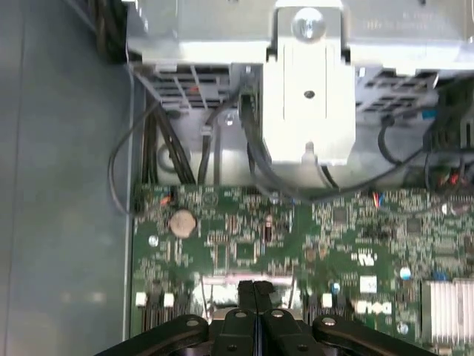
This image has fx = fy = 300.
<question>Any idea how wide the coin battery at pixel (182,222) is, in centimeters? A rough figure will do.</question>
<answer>2 centimeters.</answer>
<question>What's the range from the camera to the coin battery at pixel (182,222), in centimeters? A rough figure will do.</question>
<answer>23 centimeters.</answer>
